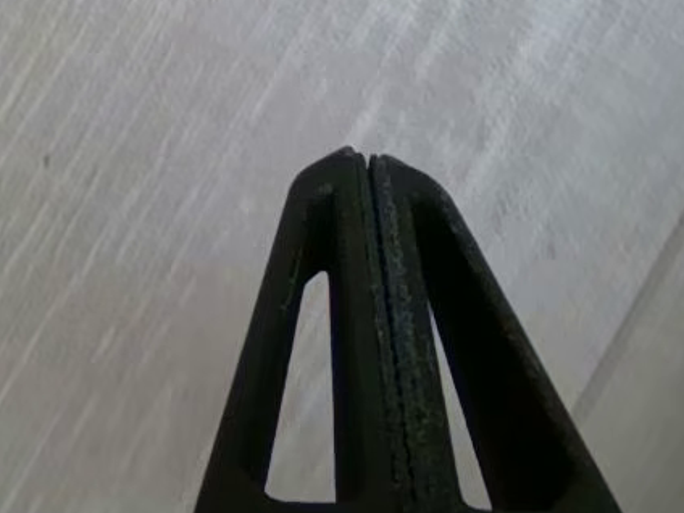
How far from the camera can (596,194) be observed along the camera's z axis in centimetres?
21.1

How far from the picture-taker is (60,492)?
21.0 cm

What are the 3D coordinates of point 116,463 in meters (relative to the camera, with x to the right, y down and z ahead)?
(-0.046, 0.041, 0.211)

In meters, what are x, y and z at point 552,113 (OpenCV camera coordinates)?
(0.041, -0.029, 0.211)

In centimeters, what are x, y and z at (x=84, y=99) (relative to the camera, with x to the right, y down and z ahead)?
(-5.3, -3.2, 20.8)

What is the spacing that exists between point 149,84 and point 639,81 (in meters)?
0.097

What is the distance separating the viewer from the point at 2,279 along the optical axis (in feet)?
0.688

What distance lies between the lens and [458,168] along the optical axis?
8.39 inches

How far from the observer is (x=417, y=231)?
0.118 meters

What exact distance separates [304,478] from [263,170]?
0.212 feet

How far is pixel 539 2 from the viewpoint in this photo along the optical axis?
0.210 m

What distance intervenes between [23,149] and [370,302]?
0.129m

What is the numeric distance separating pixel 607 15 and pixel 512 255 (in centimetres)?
5.1

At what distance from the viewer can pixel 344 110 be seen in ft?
0.691

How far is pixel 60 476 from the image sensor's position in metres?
0.211

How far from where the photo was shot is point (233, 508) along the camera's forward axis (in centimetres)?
8.1

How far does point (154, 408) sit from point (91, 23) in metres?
0.078
